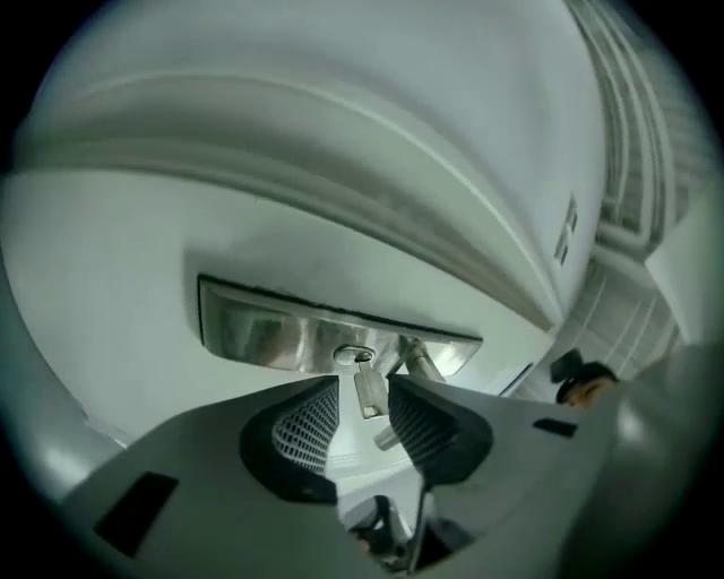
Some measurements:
Input: Is the spot at [397, 370] at less than 25 centimeters from the camera? Reply YES or NO.
Output: YES
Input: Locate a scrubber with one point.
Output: This image doesn't seem to have a scrubber in it.
Input: Range to the brushed-metal lock plate at [267, 330]?
Output: Approximately 11.0 centimeters.
